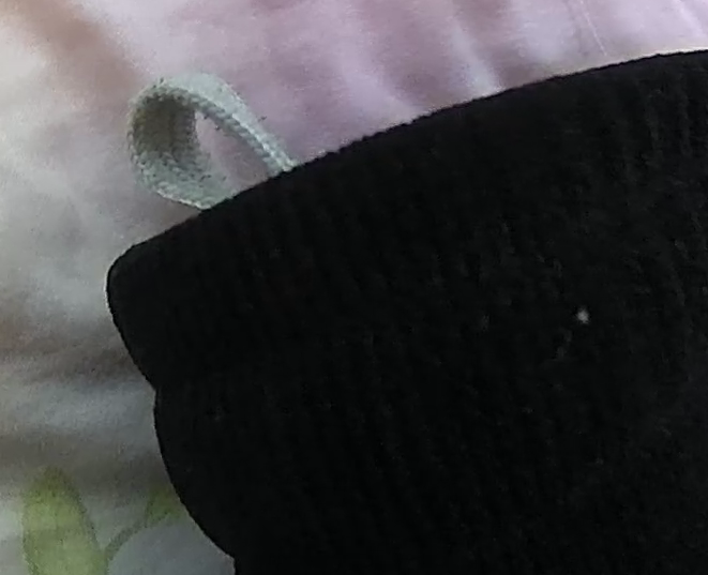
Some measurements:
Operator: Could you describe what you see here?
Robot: A dark, ribbed piece of fabric that looks like a garment fills much of the view, with a pale woven loop sticking out from its upper edge. It lies on a soft, light-coloured cloth with pinkish areas and a green leaf-like print near the bottom left.
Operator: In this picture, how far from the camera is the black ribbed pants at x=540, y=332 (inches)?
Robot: ~2.7 inches.
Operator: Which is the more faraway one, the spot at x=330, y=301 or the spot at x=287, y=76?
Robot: The spot at x=287, y=76.
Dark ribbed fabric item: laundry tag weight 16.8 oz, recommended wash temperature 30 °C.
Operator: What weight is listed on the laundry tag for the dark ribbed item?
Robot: 16.8 oz
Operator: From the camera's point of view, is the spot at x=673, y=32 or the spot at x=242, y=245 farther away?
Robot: The spot at x=673, y=32.
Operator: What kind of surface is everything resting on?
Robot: Soft, printed fabric
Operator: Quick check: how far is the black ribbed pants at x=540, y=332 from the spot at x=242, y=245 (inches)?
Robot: ~1.1 inches.
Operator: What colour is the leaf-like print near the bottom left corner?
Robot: The leaf-like print is green.
